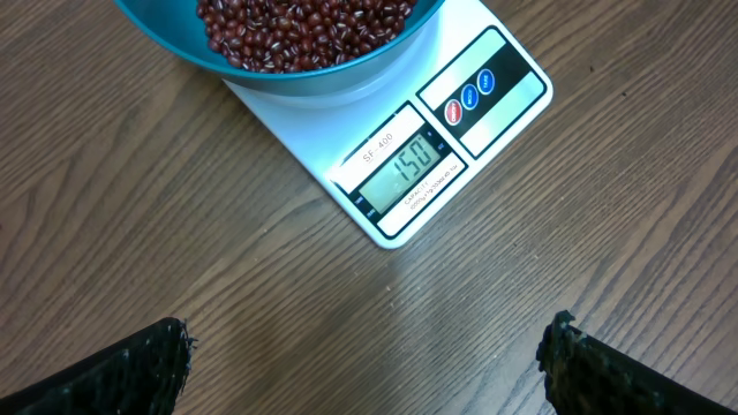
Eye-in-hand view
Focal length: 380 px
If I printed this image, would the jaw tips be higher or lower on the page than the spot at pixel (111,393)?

In the image, the jaw tips appear higher than the spot at pixel (111,393).

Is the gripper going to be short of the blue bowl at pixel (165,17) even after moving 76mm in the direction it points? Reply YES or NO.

YES.

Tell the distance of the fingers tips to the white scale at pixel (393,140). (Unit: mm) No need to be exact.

Distance from the fingertips to the white scale: 153mm.

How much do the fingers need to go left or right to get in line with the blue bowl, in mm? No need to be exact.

The side-to-side move that centers the gripper on the blue bowl is 99mm to the left.

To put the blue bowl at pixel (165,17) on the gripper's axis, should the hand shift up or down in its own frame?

In the gripper's frame, the vertical direction toward the blue bowl at pixel (165,17) is up.

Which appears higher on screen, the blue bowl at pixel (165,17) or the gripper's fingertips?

In the image, the blue bowl at pixel (165,17) appears higher than the gripper's fingertips.

